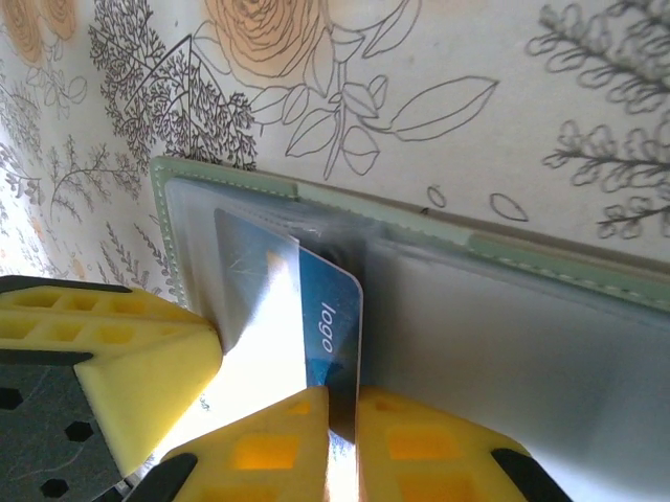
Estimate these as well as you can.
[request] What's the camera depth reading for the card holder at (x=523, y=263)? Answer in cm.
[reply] 6.7 cm
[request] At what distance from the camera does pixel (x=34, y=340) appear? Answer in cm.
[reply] 10.1 cm
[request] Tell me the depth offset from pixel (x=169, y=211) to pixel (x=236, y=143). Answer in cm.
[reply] -3.1 cm
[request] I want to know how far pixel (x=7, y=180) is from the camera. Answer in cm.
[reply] 26.7 cm
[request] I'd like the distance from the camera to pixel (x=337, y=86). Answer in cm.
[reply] 8.2 cm
